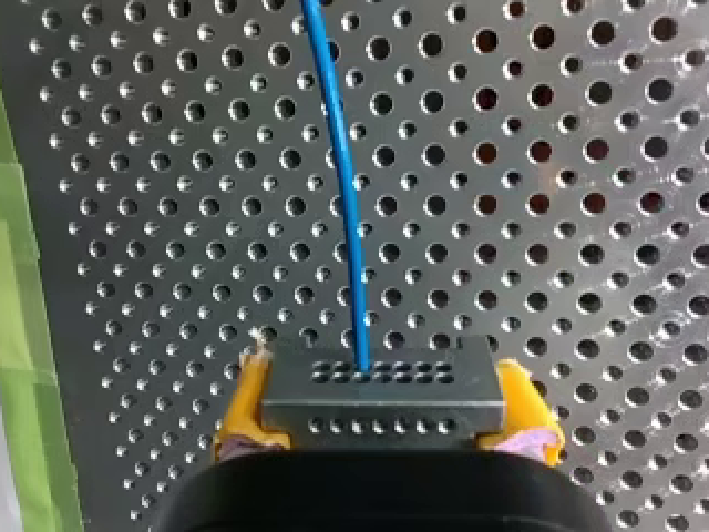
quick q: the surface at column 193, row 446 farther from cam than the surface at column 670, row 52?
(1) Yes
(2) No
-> 1
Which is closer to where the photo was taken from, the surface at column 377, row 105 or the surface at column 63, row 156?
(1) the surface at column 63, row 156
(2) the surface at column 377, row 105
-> 2
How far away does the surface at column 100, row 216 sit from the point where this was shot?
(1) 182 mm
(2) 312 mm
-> 2
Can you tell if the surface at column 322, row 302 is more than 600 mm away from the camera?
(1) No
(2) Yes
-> 1
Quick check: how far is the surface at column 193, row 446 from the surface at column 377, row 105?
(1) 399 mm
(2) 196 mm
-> 2
